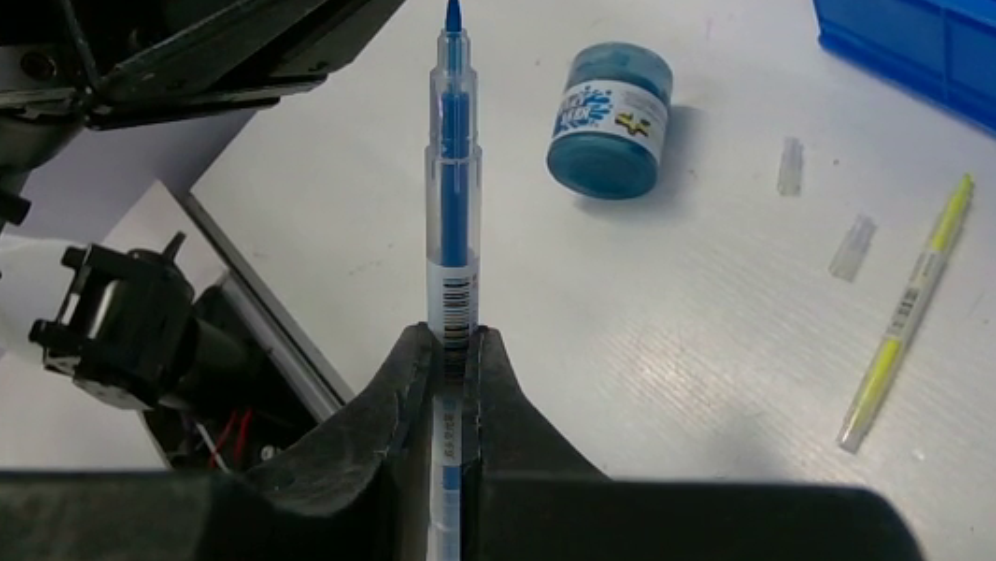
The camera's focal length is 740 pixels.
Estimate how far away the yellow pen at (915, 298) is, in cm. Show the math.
True span ≈ 14.3 cm
Edge pixels: (845, 450), (971, 178)
Span in the image = √((971 - 845)² + (450 - 178)²) = 300 px
Depth = focal length · true span / span in the image = 740 · 14.3 / 300 = 35.3 cm
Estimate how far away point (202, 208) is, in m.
0.679
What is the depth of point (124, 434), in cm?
57.7
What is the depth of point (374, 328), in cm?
49.9
